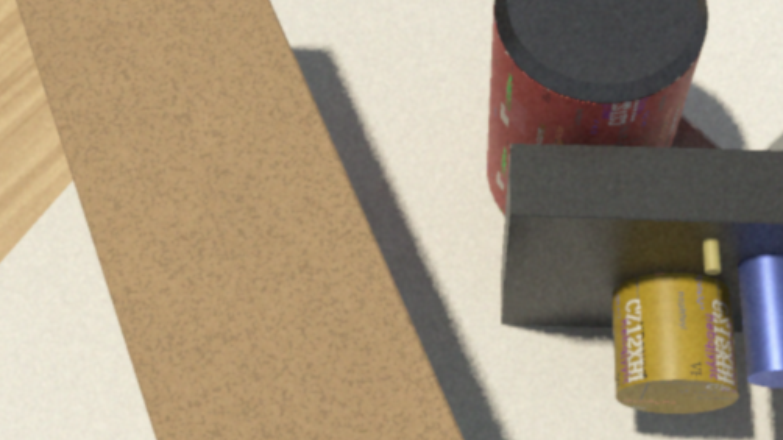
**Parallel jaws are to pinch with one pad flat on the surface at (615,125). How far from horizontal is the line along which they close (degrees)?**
Approximately 0 degrees.

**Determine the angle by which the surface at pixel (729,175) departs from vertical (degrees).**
Approximately 90 degrees.

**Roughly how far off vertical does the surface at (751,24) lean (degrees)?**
Approximately 90 degrees.

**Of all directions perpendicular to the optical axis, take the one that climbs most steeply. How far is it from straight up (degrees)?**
Approximately 66 degrees.

